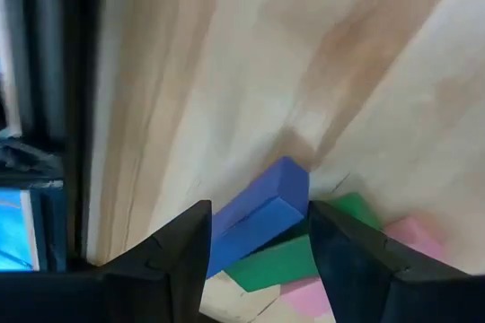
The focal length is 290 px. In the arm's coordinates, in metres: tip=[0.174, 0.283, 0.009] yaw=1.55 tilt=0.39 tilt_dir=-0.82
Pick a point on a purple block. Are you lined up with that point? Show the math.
Purple block: pixel (257, 220)
Going straight down, the gripper lands at: (264, 214)
Error right in the image ≈ -0.002 m
Error up in the image ≈ 0.003 m
Image right, in the arm's axes = (cos(yaw), sin(yaw)) = (cos(1.55), sin(1.55)) = (0.021, 1.000)
Image up, in the arm's axes = (-sin(yaw), cos(yaw)) = (-1.000, 0.021)
Move = error right × image right + error up × image up = -0.002 × (0.021, 1.000) + 0.003 × (-1.000, 0.021) = (-0.003, -0.002) m
New position = tip + move = (0.174, 0.283) + (-0.003, -0.002) = (0.171, 0.281) m
Distance to move = √((-0.003)² + (-0.002)²) = 0.004 m
Lined up (within 0.02 m)? 0.004 < 0.02, so yes
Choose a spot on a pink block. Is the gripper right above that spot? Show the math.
Pink block: pixel (415, 238)
Going straight down, the gripper lands at: (264, 214)
Error right in the image ≈ 0.058 m
Error up in the image ≈ -0.013 m
Image right, in the arm's axes = (cos(yaw), sin(yaw)) = (cos(1.55), sin(1.55)) = (0.021, 1.000)
Image up, in the arm's axes = (-sin(yaw), cos(yaw)) = (-1.000, 0.021)
Move = error right × image right + error up × image up = 0.058 × (0.021, 1.000) + (-0.013) × (-1.000, 0.021) = (0.014, 0.058) m
New position = tip + move = (0.174, 0.283) + (0.014, 0.058) = (0.188, 0.341) m
Distance to move = √(0.014² + 0.058²) = 0.060 m
Lined up (within 0.02 m)? 0.060 ≥ 0.02, so no
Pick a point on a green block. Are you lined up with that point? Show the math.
Green block: pixel (280, 263)
Going straight down, the gripper lands at: (264, 214)
Error right in the image ≈ 0.009 m
Error up in the image ≈ -0.027 m
Image right, in the arm's axes = (cos(yaw), sin(yaw)) = (cos(1.55), sin(1.55)) = (0.021, 1.000)
Image up, in the arm's axes = (-sin(yaw), cos(yaw)) = (-1.000, 0.021)
Move = error right × image right + error up × image up = 0.009 × (0.021, 1.000) + (-0.027) × (-1.000, 0.021) = (0.027, 0.008) m
New position = tip + move = (0.174, 0.283) + (0.027, 0.008) = (0.201, 0.291) m
Distance to move = √(0.027² + 0.008²) = 0.028 m
Lined up (within 0.02 m)? 0.028 ≥ 0.02, so no
